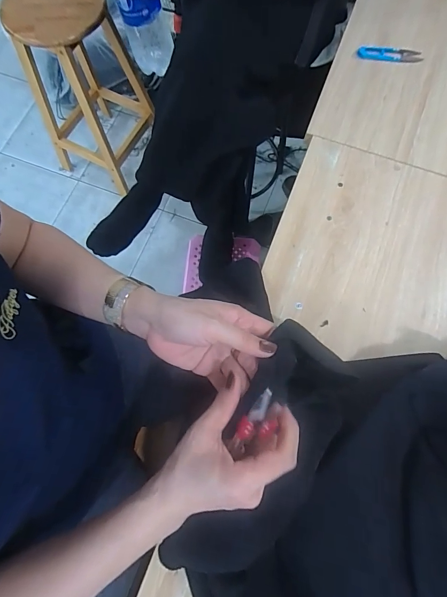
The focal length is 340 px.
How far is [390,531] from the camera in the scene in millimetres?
343

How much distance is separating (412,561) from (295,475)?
119 millimetres

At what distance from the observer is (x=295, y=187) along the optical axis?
1.833 feet

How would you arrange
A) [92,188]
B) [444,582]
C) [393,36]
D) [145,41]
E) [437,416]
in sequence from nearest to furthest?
[444,582], [437,416], [393,36], [145,41], [92,188]

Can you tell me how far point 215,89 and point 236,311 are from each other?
63.0 cm

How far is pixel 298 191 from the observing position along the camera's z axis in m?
0.555

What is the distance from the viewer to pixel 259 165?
57.48 inches

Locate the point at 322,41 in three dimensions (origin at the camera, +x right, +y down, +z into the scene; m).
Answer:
(0.221, -0.572, 0.742)

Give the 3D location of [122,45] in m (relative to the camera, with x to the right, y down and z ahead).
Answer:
(-0.316, -0.789, 1.026)

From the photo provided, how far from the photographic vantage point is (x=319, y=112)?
0.590m

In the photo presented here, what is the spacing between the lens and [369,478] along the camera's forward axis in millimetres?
366

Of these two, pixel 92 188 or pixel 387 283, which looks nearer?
pixel 387 283

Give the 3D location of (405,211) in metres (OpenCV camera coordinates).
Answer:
(0.291, -0.140, 0.550)

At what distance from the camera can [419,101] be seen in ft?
1.987

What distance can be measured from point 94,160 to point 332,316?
3.650 feet

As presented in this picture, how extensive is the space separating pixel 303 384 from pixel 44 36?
104.4 cm

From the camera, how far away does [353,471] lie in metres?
0.372

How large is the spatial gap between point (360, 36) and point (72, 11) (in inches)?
28.40

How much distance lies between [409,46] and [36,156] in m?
1.391

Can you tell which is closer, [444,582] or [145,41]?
[444,582]

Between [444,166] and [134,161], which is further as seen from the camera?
[134,161]

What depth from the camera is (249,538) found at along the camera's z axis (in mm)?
356

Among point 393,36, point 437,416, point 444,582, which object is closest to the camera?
point 444,582
